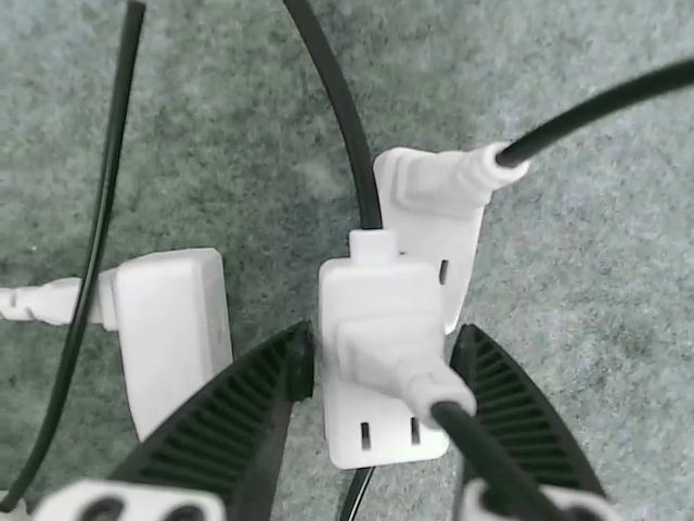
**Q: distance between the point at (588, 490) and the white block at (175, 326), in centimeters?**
9.1

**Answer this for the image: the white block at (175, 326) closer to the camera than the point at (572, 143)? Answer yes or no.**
yes

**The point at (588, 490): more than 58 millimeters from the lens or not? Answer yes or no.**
yes

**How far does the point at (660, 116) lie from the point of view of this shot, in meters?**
0.162

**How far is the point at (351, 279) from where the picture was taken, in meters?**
0.110

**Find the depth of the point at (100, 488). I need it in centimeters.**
7.2

